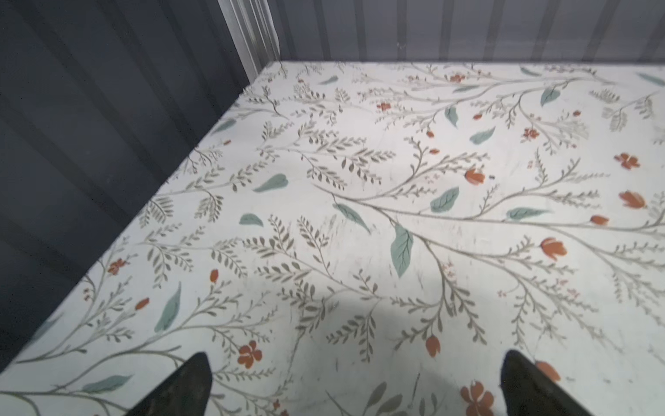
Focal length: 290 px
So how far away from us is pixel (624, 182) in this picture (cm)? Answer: 20.0cm.
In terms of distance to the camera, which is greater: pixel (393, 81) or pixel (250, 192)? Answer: Pixel (393, 81).
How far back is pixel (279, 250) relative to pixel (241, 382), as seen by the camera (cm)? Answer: 5.0cm.
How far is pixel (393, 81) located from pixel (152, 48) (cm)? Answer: 25.8cm.
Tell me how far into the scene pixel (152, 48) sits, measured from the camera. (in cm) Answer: 31.1cm.
